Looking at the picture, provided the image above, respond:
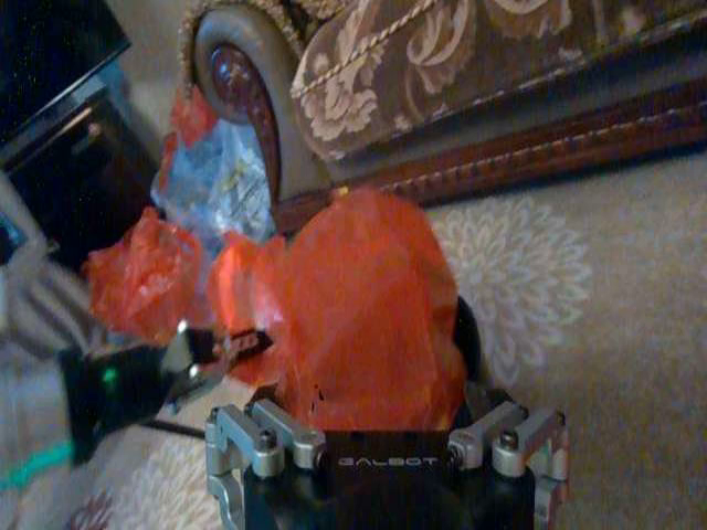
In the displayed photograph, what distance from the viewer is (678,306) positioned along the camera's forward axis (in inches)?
22.99

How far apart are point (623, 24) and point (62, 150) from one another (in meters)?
2.357

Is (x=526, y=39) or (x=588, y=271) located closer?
(x=526, y=39)

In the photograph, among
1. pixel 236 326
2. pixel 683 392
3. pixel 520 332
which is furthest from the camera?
pixel 520 332

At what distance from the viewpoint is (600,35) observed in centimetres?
55.6

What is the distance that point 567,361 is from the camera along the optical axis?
0.619 m

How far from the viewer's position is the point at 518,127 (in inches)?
30.64

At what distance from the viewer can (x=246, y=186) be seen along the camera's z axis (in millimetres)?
1240

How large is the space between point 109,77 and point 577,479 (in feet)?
8.508

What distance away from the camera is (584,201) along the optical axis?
0.803 m

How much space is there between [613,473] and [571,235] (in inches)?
15.53

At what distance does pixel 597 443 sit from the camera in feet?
1.736

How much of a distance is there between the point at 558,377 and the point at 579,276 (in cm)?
18.3

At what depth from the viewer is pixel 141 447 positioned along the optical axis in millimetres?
1024

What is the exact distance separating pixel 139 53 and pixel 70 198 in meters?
0.785

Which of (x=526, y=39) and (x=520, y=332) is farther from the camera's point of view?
(x=520, y=332)

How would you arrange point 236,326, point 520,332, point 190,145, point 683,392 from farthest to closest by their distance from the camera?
point 190,145 > point 520,332 > point 683,392 > point 236,326

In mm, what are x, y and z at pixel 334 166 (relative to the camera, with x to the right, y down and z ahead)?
(-64, -225, 1023)

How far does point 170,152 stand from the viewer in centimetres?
179.9

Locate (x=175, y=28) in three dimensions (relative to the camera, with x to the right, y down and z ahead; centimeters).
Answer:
(-113.9, -114.7, 224.1)

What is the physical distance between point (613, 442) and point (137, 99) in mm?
2607

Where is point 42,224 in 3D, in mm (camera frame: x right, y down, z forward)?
(-1639, -184, 1864)
